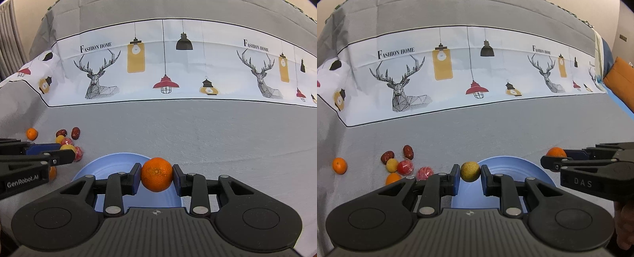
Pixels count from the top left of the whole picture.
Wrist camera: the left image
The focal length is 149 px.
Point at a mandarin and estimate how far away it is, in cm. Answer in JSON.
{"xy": [157, 174], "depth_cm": 12.3}
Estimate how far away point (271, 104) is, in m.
0.391
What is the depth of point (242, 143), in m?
0.298
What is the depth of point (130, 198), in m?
0.233
